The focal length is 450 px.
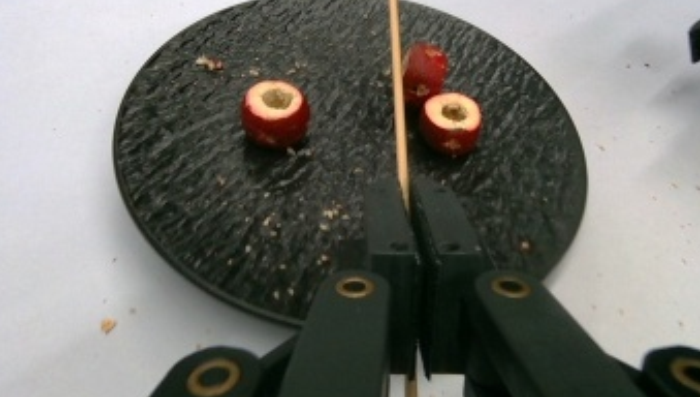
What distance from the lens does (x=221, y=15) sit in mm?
240

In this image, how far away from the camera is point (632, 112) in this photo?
0.859ft

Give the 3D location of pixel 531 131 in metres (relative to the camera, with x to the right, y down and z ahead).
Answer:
(0.089, -0.033, 0.216)

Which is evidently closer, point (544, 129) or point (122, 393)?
point (122, 393)

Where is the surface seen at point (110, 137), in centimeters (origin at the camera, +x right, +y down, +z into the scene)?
(-11.2, -2.9, 21.1)

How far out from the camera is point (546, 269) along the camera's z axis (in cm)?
16.5

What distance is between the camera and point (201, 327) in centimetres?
16.2

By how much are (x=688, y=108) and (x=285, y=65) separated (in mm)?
246

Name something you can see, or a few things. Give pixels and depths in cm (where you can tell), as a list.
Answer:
- thin wooden skewer (395, 67)
- round black plate (188, 180): 18.0 cm

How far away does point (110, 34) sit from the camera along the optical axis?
10.12 inches

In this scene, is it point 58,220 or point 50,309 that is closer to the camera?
point 50,309

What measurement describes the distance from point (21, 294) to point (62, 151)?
70 mm

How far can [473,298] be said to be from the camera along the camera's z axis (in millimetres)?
69

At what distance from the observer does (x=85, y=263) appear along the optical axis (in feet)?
0.57

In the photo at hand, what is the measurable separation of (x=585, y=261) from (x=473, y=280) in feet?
0.49

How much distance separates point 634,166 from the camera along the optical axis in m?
0.23

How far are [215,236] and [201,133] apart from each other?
0.188 ft

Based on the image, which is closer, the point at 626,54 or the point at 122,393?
the point at 122,393
